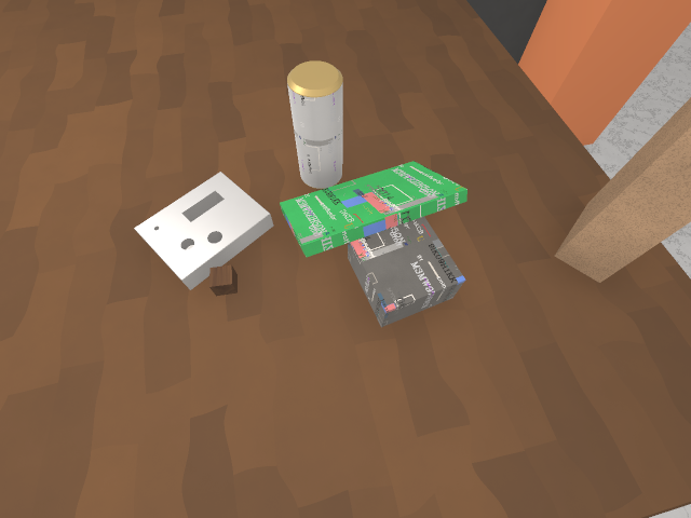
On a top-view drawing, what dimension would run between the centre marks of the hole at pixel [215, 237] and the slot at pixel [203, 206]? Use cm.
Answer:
4.6
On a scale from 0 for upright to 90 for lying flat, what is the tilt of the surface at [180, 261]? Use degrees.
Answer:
90
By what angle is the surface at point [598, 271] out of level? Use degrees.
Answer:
90
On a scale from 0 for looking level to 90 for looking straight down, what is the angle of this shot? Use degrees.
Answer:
60
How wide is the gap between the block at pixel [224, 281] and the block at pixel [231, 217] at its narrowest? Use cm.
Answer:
0.7
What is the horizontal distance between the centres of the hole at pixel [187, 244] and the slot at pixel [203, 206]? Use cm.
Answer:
5.0
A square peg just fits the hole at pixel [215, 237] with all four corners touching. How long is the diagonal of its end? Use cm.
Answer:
1.6
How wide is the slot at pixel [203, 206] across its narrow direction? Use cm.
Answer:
1.8
